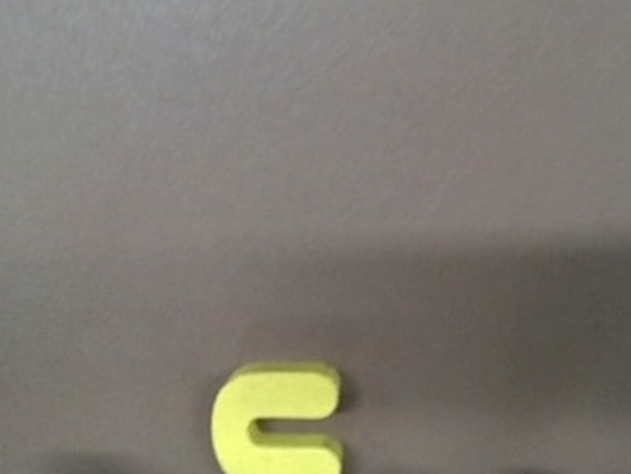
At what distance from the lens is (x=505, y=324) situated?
162 millimetres

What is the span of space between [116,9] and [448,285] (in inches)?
3.30

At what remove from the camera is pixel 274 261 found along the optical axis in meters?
0.17

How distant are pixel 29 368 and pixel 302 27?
90 mm

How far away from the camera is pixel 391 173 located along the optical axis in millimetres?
161

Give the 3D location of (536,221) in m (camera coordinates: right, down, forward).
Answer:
(0.041, -0.003, 0.159)

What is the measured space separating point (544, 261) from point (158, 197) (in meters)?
0.07

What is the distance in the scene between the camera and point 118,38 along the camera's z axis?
164mm

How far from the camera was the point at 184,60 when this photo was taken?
0.16 meters

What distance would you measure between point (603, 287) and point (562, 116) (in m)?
0.03

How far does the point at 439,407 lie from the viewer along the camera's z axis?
16.6cm

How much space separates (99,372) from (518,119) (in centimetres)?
9.7

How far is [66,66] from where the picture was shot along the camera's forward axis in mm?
166

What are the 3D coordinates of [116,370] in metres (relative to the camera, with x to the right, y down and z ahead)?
(-0.041, 0.027, 0.173)

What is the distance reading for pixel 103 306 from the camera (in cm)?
17.2

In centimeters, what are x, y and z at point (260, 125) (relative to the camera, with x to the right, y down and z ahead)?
(-1.1, -2.2, 16.3)

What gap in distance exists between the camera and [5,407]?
6.99 inches

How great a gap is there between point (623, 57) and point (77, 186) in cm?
10.7
